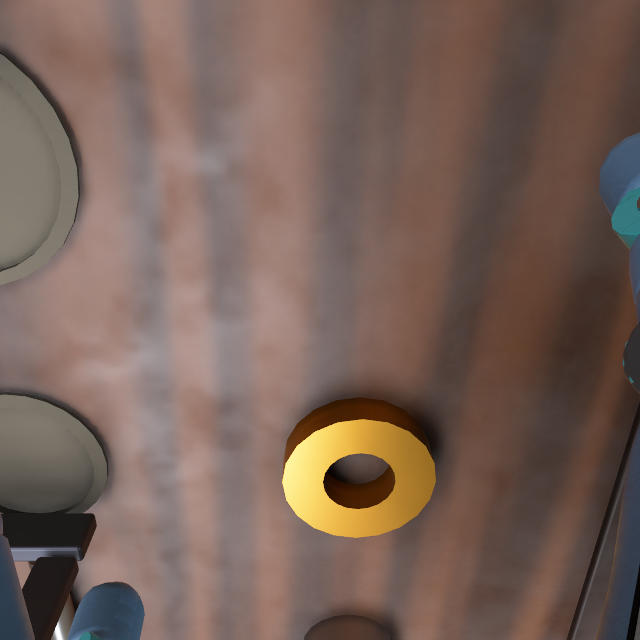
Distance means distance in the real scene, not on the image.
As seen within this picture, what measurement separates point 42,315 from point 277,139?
0.134 m

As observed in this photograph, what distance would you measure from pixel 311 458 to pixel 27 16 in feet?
0.711

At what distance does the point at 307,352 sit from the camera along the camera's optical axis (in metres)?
0.287

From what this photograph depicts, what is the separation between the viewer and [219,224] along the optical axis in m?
0.257

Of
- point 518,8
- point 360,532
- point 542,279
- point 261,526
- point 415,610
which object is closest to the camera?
point 518,8

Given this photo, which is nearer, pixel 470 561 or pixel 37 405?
pixel 37 405

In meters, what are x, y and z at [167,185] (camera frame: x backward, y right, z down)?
(-0.249, -0.063, -0.055)

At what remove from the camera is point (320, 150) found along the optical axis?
24.4cm

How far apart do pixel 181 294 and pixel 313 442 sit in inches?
3.65

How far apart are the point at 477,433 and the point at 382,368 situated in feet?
0.210

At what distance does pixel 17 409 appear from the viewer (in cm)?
29.6

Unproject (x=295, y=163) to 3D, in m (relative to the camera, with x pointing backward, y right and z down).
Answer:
(-0.246, -0.010, -0.063)

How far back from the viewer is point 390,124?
0.240 metres

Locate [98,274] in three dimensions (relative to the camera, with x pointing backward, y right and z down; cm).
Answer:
(-26.6, -9.7, -2.0)

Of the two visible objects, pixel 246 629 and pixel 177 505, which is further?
pixel 246 629

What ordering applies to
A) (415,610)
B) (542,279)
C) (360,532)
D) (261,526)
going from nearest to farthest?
(542,279)
(360,532)
(261,526)
(415,610)

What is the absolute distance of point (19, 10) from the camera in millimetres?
219

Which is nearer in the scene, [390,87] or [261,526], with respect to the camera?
[390,87]

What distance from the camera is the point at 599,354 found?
0.290 meters

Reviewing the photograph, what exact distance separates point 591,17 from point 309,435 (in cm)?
20.6

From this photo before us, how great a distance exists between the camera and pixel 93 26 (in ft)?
0.728

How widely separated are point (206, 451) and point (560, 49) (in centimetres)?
24.1

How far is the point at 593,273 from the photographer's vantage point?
0.888 feet
